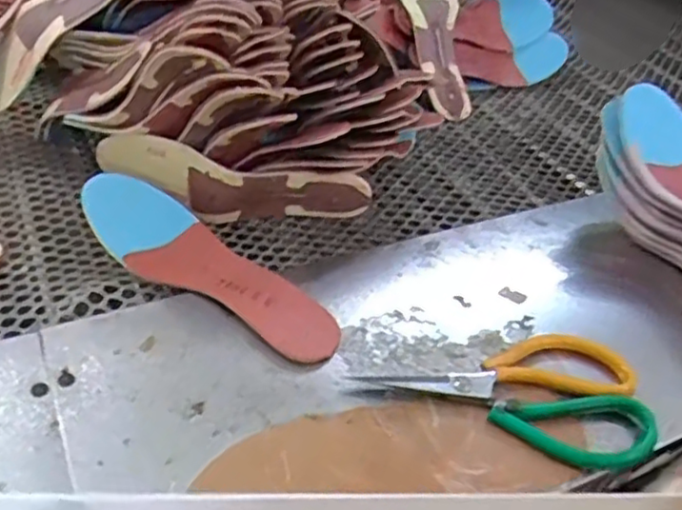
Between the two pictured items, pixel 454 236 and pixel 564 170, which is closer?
pixel 454 236

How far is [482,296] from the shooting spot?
516 millimetres

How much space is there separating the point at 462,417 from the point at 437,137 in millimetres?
370

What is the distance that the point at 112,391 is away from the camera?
1.385ft

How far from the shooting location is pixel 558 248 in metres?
0.58

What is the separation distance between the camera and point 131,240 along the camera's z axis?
0.50 m

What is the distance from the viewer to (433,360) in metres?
0.46

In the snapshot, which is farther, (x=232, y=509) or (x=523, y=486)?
(x=523, y=486)

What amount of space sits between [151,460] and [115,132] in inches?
10.70

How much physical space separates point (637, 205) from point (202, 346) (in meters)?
0.37

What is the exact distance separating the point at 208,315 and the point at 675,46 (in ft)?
3.06

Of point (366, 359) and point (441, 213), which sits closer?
point (366, 359)

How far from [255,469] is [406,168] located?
1.167 feet

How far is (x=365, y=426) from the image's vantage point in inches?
16.45

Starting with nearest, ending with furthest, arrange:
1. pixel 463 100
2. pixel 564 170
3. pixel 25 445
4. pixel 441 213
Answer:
pixel 25 445 < pixel 441 213 < pixel 564 170 < pixel 463 100

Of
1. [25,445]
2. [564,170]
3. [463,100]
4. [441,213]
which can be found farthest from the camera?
[463,100]

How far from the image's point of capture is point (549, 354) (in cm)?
47.4

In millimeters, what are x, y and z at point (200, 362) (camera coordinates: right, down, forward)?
(-92, 70, 442)

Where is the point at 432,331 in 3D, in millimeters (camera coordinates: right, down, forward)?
(66, 55, 485)

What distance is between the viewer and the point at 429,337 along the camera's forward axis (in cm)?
47.8

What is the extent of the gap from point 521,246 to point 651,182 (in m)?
0.11

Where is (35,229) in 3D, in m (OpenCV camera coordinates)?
(-0.254, -0.021, 0.563)

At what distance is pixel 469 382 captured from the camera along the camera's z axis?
43.9 centimetres
